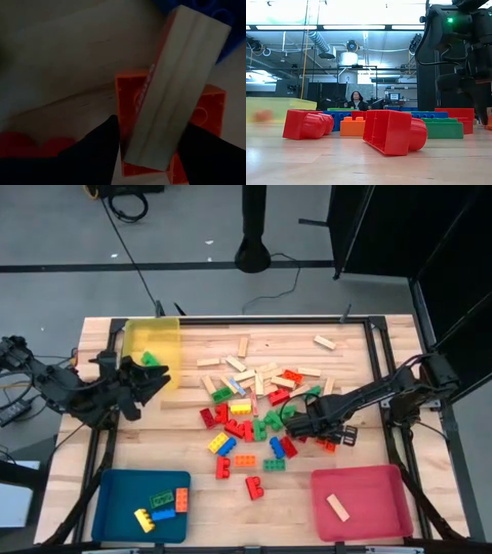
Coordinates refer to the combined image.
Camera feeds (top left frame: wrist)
fingertip offset to the plain pale wooden bar at (177, 88): Right: 1.0 cm, then up: 3.2 cm, then back: 2.5 cm
